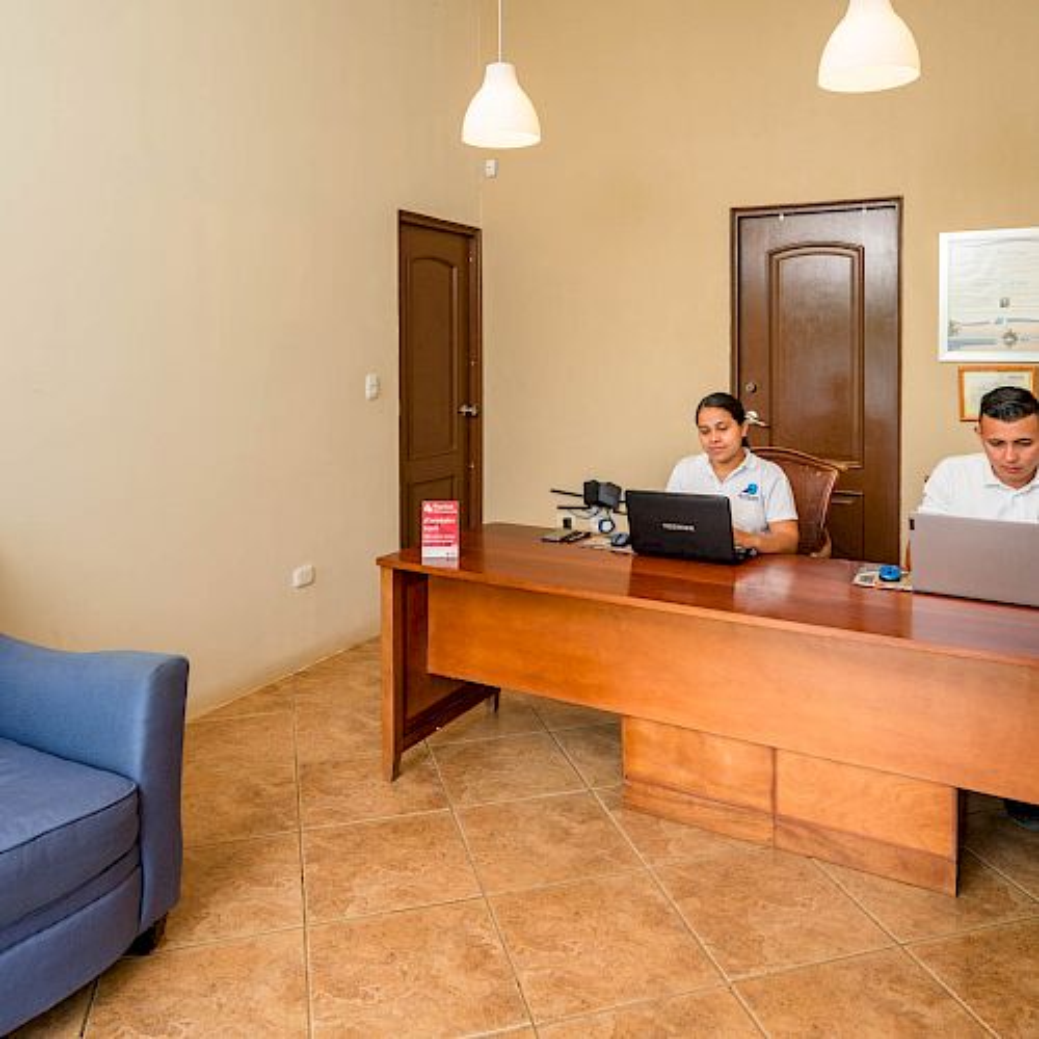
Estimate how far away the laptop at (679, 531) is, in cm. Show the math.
Endpoints: (629, 543), (749, 552)
Real span ≈ 35.9 cm
Span in pixels = √((749 - 629)² + (552 - 543)²) = 120 px
Focal length ≈ 990 px
Distance = focal length × real span / span in pixels = 990 × 35.9 / 120 = 296.2 cm
